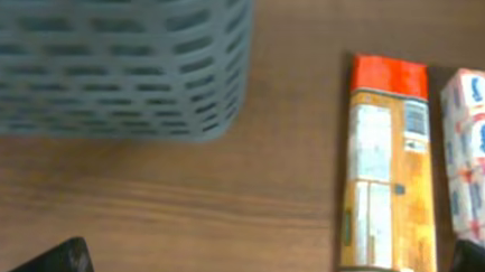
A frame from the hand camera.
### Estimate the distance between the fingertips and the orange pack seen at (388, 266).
0.246 metres

